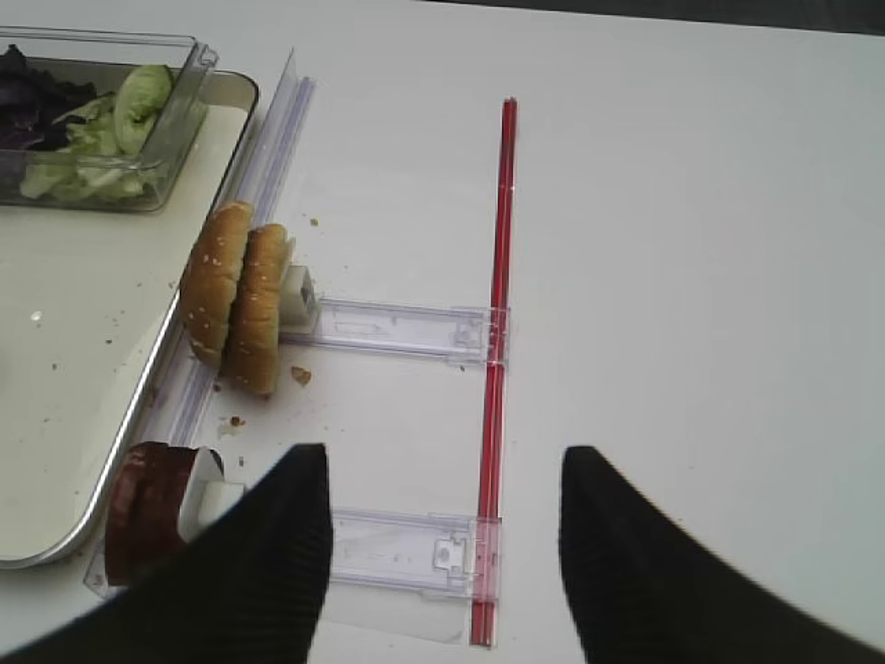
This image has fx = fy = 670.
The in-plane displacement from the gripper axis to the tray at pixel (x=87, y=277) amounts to 21 cm left and 6 cm down.
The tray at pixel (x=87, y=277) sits 36 cm from the gripper's fingertips.
